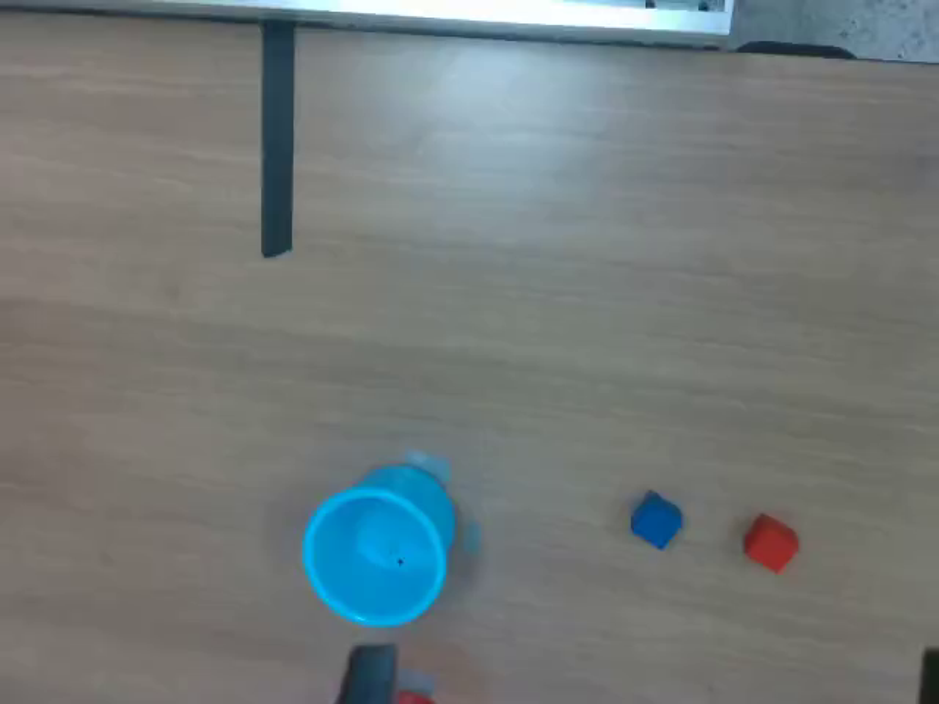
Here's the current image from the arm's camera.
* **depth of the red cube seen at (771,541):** 59.5 centimetres
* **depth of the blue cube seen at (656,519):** 60.7 centimetres
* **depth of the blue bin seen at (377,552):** 67.7 centimetres
